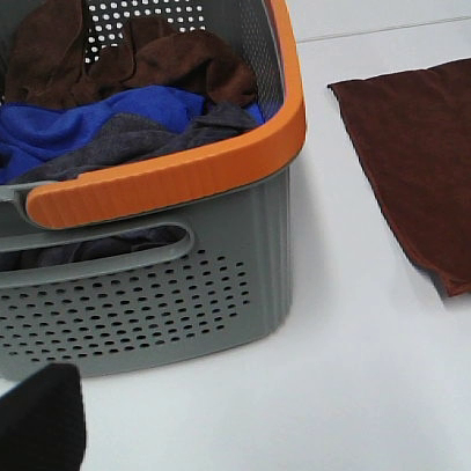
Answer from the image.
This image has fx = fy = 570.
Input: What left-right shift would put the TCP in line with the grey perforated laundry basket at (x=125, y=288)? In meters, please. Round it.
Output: 0.09 m left
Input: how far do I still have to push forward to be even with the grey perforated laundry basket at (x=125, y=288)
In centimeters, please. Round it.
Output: 20 cm
